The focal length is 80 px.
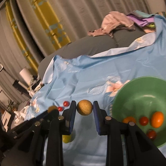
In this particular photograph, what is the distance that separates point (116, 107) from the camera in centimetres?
18.6

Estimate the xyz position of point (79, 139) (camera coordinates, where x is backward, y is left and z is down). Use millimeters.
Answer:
(-213, 14, 190)

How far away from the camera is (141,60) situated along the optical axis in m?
0.321

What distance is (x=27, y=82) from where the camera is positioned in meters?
1.063

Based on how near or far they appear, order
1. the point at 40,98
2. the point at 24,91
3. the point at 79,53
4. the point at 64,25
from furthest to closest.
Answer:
the point at 24,91
the point at 64,25
the point at 79,53
the point at 40,98

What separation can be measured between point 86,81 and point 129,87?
0.859ft

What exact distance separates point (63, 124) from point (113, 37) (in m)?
0.600

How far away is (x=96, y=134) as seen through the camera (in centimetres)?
20.6

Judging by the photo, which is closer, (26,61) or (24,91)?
(26,61)

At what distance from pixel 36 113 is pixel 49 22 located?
1.041 metres

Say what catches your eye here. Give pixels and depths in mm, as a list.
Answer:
- round tan fruit [84, 107]: 111 mm
- blue floral sheet [85, 79]: 458 mm
- green bowl [147, 81]: 183 mm

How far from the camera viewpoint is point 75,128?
253mm

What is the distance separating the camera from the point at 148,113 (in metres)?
0.165

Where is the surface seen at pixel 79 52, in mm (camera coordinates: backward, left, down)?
(-549, 28, -224)

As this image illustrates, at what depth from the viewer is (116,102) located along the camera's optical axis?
0.190 meters

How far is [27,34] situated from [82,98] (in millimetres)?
1288

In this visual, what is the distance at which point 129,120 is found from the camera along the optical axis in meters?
0.161

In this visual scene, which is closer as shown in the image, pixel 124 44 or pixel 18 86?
pixel 124 44
